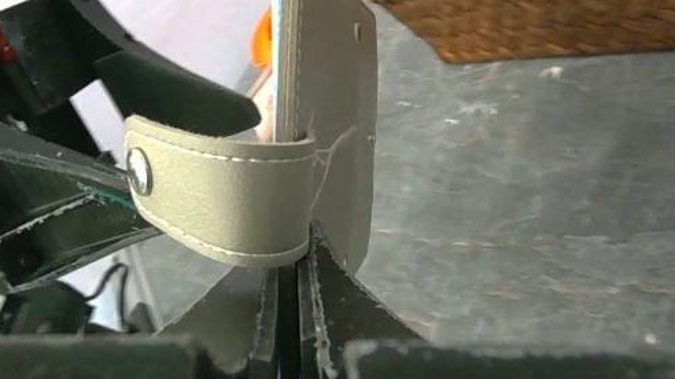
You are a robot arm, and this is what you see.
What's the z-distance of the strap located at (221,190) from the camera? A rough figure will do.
It's 10 centimetres away.

